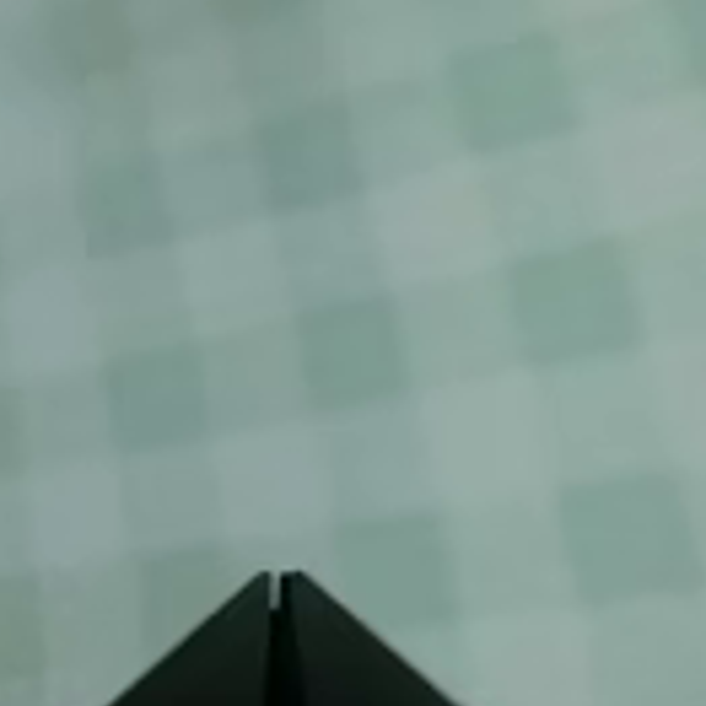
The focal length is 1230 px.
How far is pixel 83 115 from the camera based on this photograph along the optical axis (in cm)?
49.6

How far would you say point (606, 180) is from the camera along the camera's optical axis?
0.427 m

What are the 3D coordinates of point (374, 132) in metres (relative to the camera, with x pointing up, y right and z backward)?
(0.081, 0.008, -0.456)

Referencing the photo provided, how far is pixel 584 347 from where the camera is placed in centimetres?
42.1

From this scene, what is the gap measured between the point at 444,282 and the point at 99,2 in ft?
0.626

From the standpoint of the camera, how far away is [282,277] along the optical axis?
1.502 feet

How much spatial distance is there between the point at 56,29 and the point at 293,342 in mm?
173

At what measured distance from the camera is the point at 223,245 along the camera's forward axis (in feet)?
1.532

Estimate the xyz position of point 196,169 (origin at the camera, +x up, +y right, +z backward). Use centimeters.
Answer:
(7.1, -6.0, -47.6)

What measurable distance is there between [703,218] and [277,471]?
170 millimetres

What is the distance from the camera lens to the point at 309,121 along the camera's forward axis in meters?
0.464

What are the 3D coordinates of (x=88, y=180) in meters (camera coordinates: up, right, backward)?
(0.069, -0.106, -0.490)

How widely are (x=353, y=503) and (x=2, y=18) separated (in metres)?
0.257

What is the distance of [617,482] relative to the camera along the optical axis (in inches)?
16.16

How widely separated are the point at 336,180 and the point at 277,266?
39mm

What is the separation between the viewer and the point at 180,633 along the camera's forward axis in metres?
0.448

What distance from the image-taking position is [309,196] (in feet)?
1.506

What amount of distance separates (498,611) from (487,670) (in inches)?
0.78
